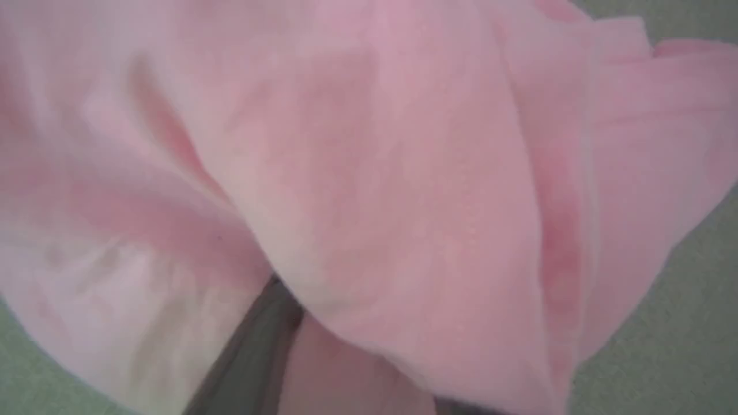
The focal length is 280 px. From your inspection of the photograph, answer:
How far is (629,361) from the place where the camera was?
0.131 metres

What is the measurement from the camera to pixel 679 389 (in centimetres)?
13.4

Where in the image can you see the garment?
(375, 172)

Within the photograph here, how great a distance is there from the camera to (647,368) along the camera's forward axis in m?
0.132

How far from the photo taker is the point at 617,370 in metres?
0.129

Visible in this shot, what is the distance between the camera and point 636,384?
5.16 inches
